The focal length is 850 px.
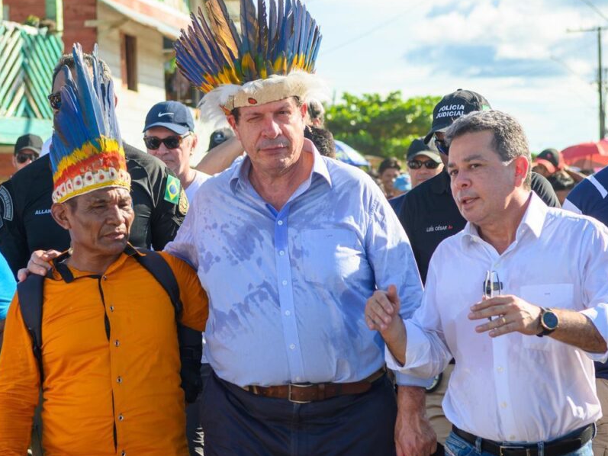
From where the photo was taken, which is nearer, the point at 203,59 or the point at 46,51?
the point at 203,59

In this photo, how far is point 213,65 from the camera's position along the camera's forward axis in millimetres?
3834

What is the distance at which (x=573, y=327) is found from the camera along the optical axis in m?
2.85

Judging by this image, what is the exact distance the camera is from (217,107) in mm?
3811

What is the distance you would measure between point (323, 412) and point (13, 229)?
2.10m

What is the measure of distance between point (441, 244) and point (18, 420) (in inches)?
73.3

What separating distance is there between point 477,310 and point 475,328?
317 millimetres

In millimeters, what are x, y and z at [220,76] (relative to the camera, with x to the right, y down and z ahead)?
(-369, -672, 3776)

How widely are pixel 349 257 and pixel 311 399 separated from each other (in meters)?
0.60

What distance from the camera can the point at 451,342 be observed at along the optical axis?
342 centimetres

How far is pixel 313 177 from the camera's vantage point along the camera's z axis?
362 centimetres

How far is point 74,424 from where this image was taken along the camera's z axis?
11.2 ft

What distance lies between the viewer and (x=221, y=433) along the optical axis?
3.64 metres

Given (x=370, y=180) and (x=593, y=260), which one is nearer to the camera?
(x=593, y=260)

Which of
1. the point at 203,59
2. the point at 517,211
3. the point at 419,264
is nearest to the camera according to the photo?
the point at 517,211

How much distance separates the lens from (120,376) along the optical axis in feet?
11.3

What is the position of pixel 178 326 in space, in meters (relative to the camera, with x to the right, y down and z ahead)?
(-0.55, 0.44, 3.75)

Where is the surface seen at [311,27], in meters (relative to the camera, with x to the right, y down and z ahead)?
(0.03, -0.90, 3.82)

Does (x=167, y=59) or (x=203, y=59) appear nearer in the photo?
(x=203, y=59)

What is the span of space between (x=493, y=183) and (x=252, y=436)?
1.43m

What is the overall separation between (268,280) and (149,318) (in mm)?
524

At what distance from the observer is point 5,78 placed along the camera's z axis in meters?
14.8

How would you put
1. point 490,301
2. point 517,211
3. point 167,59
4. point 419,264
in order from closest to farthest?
point 490,301, point 517,211, point 419,264, point 167,59
